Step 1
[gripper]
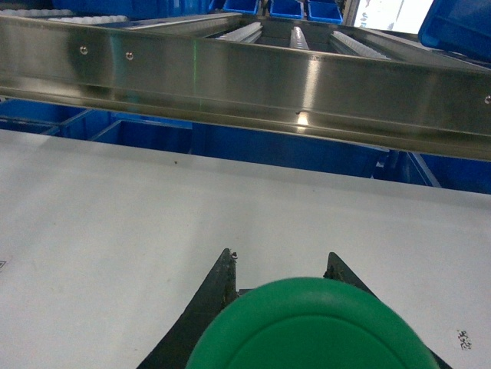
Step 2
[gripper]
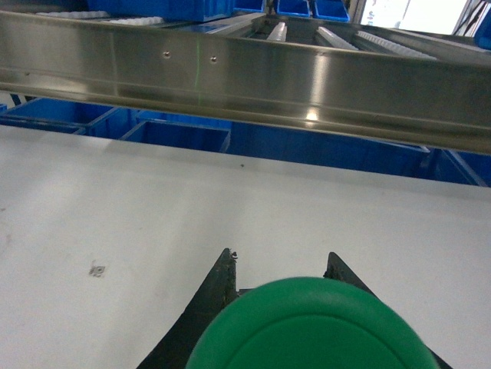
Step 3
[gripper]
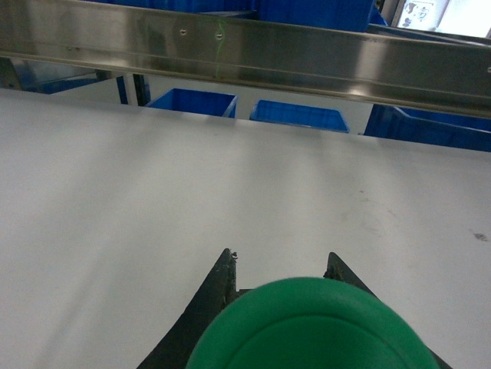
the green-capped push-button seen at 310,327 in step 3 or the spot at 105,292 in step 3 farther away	The spot at 105,292 in step 3
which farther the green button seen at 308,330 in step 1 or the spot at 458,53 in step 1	The spot at 458,53 in step 1
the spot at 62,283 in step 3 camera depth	293mm
